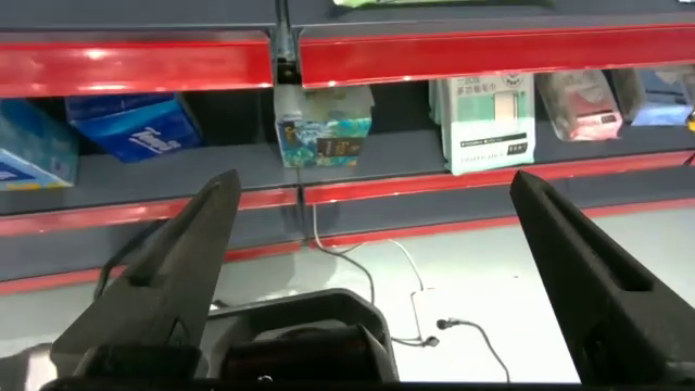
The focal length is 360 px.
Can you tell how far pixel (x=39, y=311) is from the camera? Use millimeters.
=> The depth is 1008 mm.
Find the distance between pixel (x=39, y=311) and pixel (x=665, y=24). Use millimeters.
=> Approximately 1439 mm.
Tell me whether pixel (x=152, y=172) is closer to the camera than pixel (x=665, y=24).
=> No.
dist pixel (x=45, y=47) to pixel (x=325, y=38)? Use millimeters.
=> 188 mm or so.
